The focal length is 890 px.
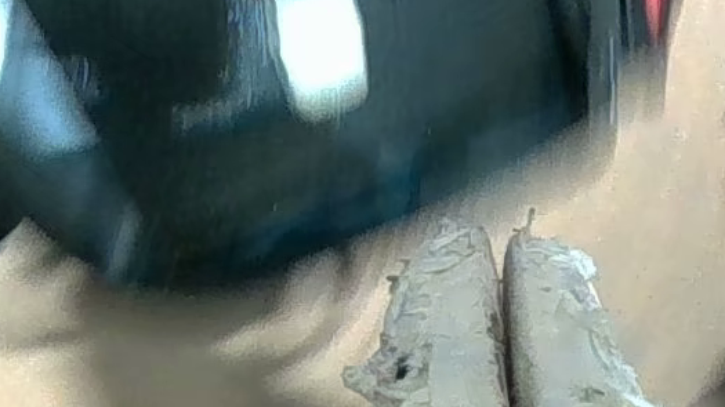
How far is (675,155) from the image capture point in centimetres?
53.5

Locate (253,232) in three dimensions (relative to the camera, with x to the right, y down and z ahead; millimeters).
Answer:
(-37, 11, 316)

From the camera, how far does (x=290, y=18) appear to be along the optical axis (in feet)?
0.972

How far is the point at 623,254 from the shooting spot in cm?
54.7

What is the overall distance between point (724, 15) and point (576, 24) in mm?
239

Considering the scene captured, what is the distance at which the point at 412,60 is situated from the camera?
0.312m

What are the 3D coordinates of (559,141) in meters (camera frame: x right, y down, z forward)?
(0.075, -0.023, 0.336)

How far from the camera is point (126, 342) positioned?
0.487m

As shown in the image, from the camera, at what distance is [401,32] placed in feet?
1.014

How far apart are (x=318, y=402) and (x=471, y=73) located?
27.7cm

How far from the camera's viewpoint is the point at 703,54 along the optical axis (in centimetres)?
52.0

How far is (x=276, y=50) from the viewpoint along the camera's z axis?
0.299 m

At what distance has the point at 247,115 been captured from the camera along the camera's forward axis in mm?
303

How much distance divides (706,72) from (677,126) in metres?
0.034

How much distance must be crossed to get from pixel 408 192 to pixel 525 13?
2.91 inches

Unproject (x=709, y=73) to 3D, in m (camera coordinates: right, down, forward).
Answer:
(0.204, -0.076, 0.525)
